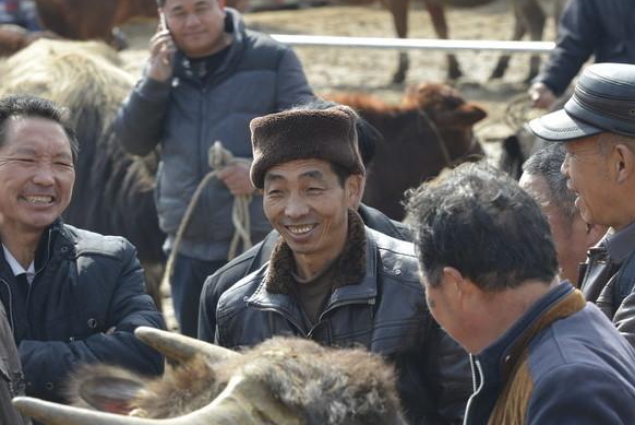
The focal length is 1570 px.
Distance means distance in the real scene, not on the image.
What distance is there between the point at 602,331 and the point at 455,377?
3.11 ft

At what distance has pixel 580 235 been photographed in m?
5.27

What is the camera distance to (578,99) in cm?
415

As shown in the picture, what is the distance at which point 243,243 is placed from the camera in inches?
281

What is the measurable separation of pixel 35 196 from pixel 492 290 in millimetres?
1997

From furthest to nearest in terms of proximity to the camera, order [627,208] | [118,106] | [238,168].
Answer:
[118,106]
[238,168]
[627,208]

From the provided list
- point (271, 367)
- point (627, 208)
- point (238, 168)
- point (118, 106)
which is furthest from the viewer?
point (118, 106)

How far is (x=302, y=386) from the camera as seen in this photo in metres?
3.40

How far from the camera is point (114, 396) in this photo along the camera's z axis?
3638 millimetres

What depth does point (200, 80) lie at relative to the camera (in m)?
7.03

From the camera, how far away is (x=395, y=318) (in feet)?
14.5

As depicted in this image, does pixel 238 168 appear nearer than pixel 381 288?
No

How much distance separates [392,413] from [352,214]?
1277 millimetres

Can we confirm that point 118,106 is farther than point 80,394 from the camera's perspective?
Yes

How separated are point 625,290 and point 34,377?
1.81m

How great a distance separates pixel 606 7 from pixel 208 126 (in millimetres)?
3005

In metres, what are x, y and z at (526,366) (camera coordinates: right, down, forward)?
(0.45, 0.33, 3.44)

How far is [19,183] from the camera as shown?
5000mm

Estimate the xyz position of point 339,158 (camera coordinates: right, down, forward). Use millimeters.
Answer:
(65, -157, 4638)

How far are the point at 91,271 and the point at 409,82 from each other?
11.2 m

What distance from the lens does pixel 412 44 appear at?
12.3 m

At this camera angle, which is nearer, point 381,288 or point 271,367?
point 271,367

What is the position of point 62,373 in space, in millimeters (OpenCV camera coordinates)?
(-764, 482, 4682)
